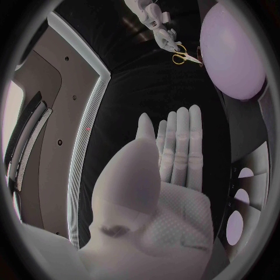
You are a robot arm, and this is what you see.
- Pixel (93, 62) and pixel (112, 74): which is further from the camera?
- Pixel (112, 74).
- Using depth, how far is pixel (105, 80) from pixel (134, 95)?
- ~97.6 cm
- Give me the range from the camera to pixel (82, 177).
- Depth: 115.3 cm.
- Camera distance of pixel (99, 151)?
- The depth is 103.8 cm.
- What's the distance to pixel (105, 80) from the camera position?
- Estimated at 141.8 cm.
